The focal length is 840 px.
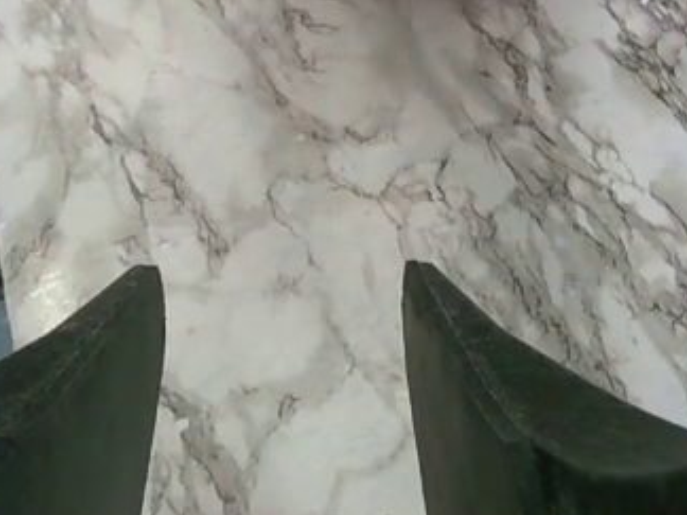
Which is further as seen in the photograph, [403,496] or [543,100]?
[543,100]

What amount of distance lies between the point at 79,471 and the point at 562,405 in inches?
2.12

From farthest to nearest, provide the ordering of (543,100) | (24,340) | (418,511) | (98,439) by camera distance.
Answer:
1. (543,100)
2. (24,340)
3. (418,511)
4. (98,439)

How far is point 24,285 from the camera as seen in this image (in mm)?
432

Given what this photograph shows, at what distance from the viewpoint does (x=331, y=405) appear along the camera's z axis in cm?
40.6

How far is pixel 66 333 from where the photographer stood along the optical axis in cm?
10.9

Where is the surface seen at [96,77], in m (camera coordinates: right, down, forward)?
(-0.146, -0.106, 0.480)

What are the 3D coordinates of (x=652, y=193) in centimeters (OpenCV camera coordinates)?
(16.3, -3.4, 44.3)

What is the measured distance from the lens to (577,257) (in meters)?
0.431

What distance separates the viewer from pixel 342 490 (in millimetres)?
391

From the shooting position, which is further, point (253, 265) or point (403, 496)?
point (253, 265)

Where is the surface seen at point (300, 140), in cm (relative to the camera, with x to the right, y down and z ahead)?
(-2.4, -6.5, 46.0)

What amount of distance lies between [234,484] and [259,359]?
0.059 metres

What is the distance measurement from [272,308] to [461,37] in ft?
0.646

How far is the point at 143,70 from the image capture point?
0.481 m

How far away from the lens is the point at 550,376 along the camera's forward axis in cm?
9.5

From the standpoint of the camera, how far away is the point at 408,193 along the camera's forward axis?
0.447m

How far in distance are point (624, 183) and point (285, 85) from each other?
195 mm

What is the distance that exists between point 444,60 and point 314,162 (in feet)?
0.327

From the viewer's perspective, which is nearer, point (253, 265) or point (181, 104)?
point (253, 265)

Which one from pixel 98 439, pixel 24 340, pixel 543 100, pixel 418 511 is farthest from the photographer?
pixel 543 100

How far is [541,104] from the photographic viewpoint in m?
0.466

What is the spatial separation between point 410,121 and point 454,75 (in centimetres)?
4.1
